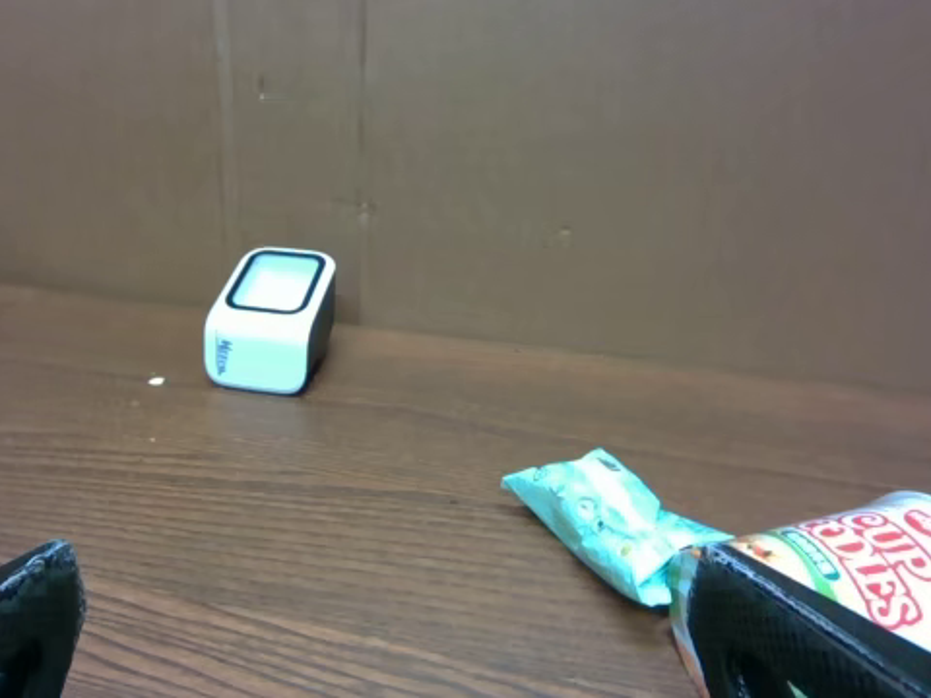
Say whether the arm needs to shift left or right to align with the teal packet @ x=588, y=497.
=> right
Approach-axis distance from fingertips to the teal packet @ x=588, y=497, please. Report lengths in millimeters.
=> 216
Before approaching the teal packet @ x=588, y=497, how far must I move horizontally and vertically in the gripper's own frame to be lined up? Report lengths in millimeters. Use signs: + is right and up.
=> 115, -153
